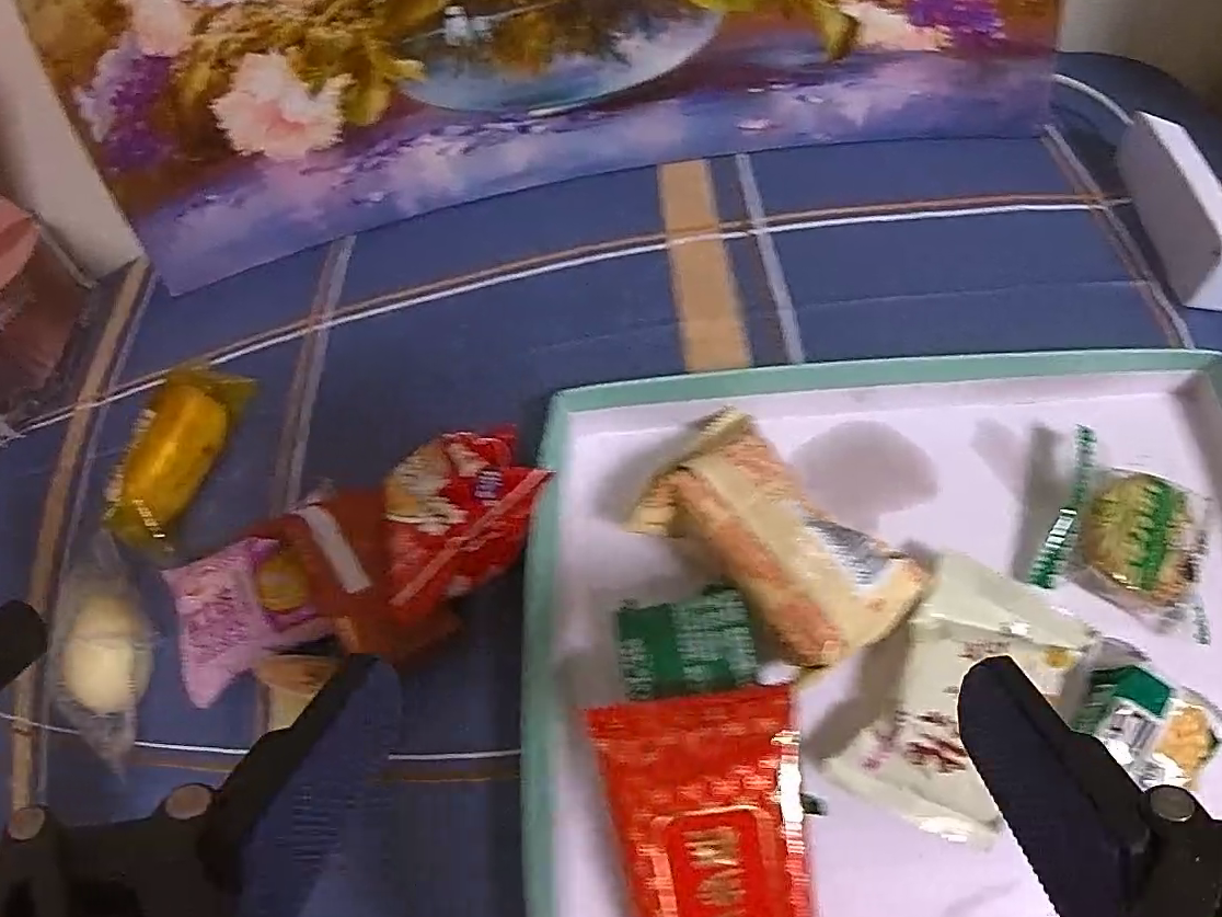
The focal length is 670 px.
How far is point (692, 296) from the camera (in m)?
0.30
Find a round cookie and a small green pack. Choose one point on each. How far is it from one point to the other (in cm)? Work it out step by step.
Round cookie: at (1138, 539), depth ~ 20.1 cm
Small green pack: at (682, 641), depth ~ 20.4 cm
Offset across the image ~ 16.8 cm
Depth offset = 20.4 - 20.1 = 0.3 cm
Total distance = sqrt(offset across the image**2 + depth offset**2) = sqrt(16.8**2 + 0.3**2) = 16.8 cm
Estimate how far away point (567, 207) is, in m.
0.34
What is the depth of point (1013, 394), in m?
0.25
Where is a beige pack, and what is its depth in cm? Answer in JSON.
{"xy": [770, 553], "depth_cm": 19.8}
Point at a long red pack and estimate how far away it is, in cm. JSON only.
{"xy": [715, 849], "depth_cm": 17.1}
